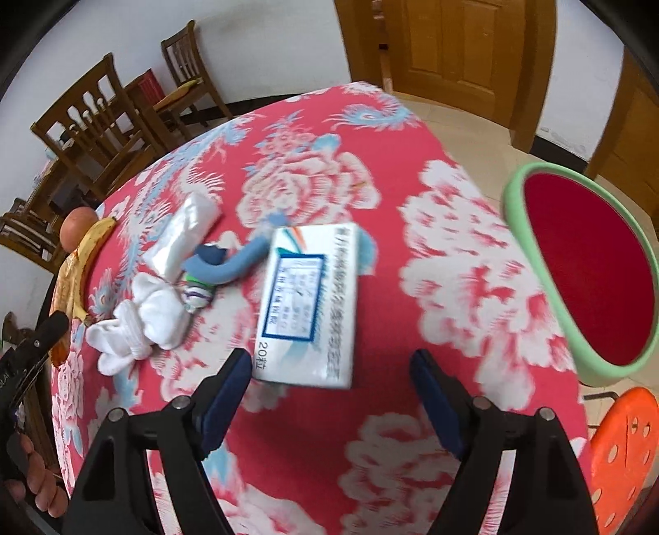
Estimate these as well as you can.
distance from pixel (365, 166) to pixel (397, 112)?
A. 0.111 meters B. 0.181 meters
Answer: A
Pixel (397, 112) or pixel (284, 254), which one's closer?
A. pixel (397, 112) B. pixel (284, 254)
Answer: B
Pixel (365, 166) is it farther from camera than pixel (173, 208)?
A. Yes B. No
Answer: B
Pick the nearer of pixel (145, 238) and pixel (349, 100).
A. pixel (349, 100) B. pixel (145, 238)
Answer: B
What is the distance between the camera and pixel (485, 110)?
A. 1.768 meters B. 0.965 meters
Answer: B
